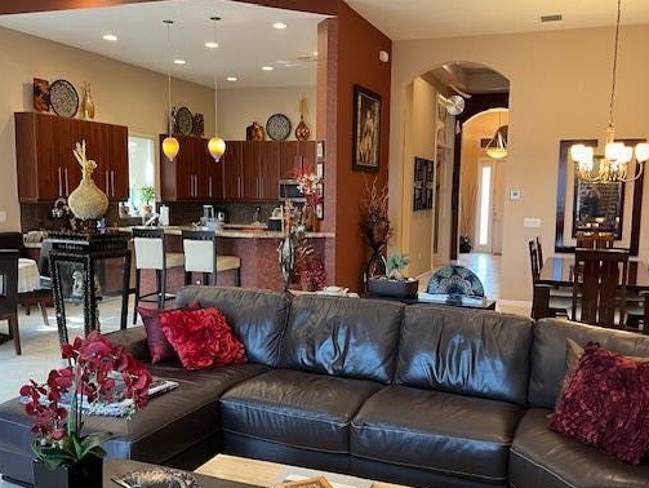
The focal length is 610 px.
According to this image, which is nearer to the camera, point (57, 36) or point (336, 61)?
point (336, 61)

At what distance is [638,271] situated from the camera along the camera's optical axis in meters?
5.28

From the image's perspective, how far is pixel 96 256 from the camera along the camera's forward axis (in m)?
5.11

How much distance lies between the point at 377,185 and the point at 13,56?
180 inches

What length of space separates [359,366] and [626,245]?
5.43 m

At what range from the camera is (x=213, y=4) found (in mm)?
6147

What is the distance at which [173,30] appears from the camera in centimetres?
722

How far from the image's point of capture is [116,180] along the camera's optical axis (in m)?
8.44

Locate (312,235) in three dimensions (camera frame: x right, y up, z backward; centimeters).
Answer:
(-12, 9, -662)

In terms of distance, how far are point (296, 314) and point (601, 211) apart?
5.30 m

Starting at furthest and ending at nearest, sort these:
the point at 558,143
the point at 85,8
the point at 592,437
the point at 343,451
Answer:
the point at 558,143 > the point at 85,8 > the point at 343,451 > the point at 592,437

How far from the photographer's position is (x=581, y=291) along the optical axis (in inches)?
180

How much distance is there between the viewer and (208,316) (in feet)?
11.7

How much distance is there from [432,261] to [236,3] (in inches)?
259

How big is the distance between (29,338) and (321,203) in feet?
10.6

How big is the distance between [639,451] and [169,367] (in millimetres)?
2404

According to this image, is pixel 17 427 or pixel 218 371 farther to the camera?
pixel 218 371

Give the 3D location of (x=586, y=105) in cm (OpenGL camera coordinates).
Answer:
(322, 171, -738)

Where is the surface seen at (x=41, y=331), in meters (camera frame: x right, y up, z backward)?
(-2.91, -0.90, -6.43)

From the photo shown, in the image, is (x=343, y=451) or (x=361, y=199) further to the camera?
(x=361, y=199)

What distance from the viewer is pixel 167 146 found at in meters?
8.57

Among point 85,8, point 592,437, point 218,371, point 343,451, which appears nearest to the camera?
point 592,437

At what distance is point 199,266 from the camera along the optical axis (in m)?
6.37
